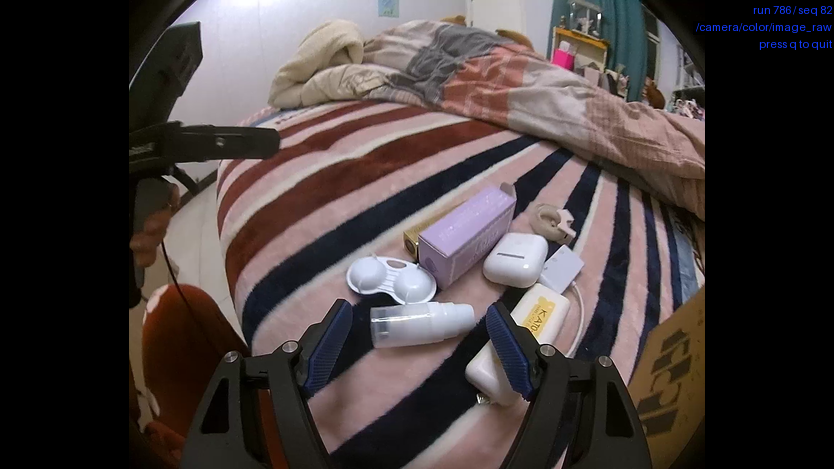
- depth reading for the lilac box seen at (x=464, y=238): 14cm
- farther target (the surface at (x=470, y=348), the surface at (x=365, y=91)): the surface at (x=365, y=91)
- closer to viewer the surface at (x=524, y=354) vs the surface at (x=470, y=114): the surface at (x=524, y=354)
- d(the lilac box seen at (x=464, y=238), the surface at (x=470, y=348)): 7cm
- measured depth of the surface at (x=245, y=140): 8cm
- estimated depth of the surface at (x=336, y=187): 23cm
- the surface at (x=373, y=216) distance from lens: 20cm
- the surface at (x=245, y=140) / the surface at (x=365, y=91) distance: 54cm
